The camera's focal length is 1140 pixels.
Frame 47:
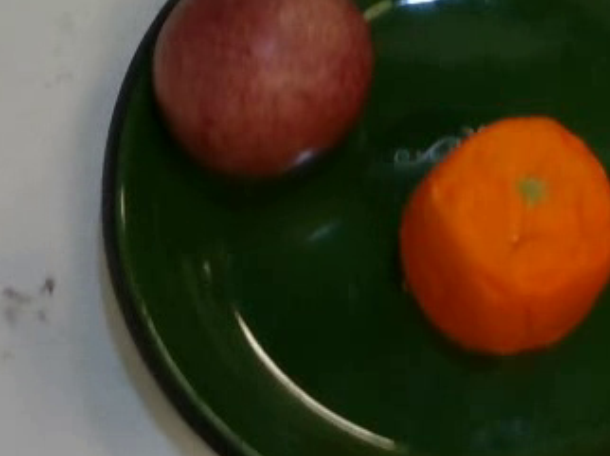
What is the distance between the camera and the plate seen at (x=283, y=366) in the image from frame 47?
35.6 cm.
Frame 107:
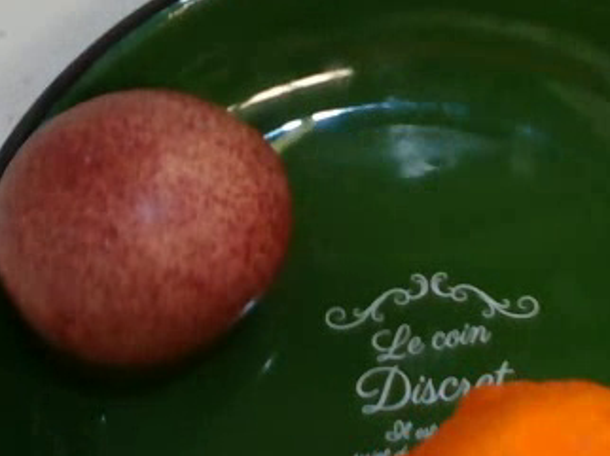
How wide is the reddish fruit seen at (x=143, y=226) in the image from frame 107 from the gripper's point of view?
6.4 cm.
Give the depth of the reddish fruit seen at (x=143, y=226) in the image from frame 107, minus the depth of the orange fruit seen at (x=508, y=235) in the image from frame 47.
-8.5 cm.
